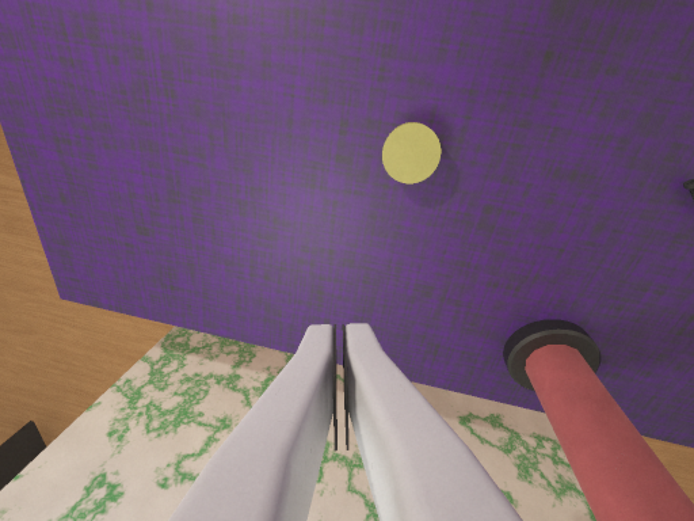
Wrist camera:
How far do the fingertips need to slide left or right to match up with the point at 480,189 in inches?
To line the gripper up with the point at 480,189, it needs to move 5.2in to the right.

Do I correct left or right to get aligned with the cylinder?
Measured against the claw, the cylinder lies right.

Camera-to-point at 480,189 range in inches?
Seen from the camera, the point at 480,189 lies at a depth of 11.2in.

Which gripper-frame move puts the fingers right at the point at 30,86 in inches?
Relative to the jaws and in their own frame, the point at 30,86 is 12.2in to the left, 6.9in up and 9.4in forward.

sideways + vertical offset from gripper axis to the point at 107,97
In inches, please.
To aim the arm at the point at 107,97, jog it 8.9in to the left and 6.4in up.

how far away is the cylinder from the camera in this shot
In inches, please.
As far as I can tell, the cylinder is 10.2in from the camera.

